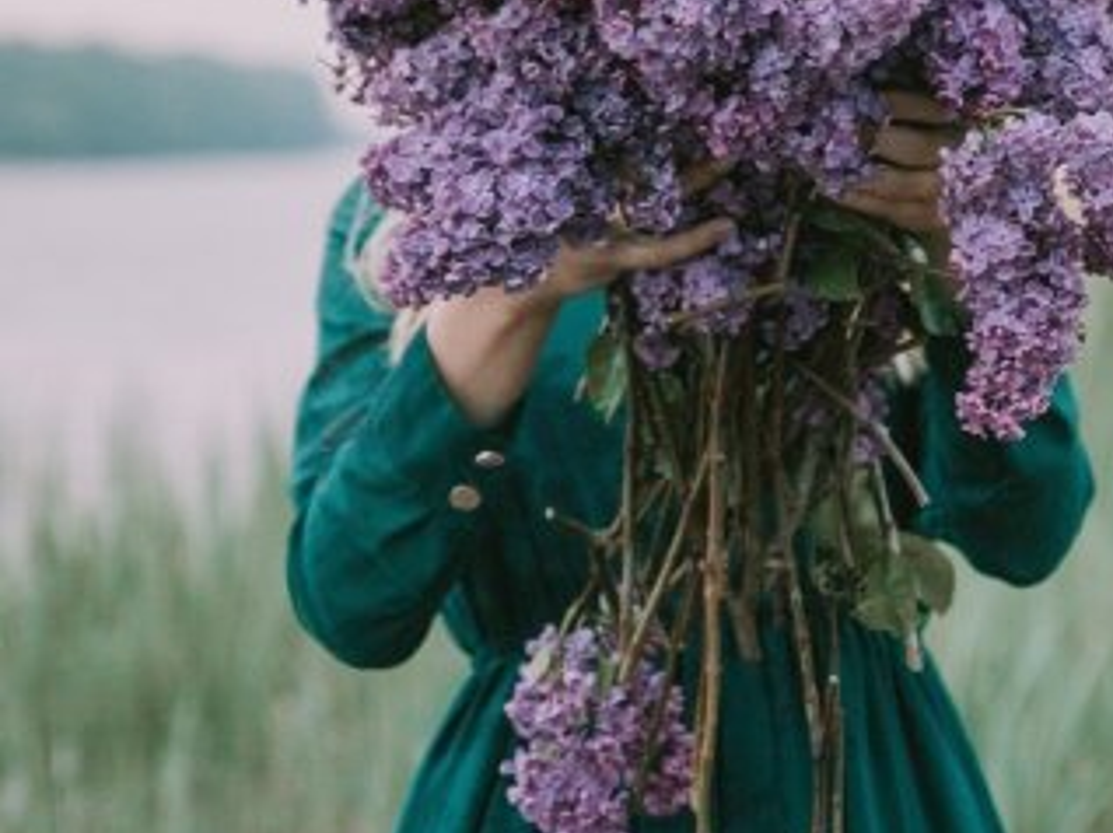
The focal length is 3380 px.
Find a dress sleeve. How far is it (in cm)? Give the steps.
Position in the image: (383, 470)
Endpoints: (362, 180), (390, 663)
Span in pixels = √((390 − 362)² + (663 − 180)²) = 484 px
Actual span ≈ 27.7 cm
Depth = focal length × actual span ÷ span in pixels = 3380 × 27.7 ÷ 484 = 193.4 cm
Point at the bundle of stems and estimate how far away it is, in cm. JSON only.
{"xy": [747, 526], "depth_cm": 182.9}
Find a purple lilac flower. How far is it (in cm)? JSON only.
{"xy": [593, 757], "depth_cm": 175.5}
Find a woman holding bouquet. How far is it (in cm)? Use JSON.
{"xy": [512, 558], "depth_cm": 202.0}
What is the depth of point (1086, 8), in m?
1.71
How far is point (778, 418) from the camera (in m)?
1.81
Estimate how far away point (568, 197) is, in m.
1.64
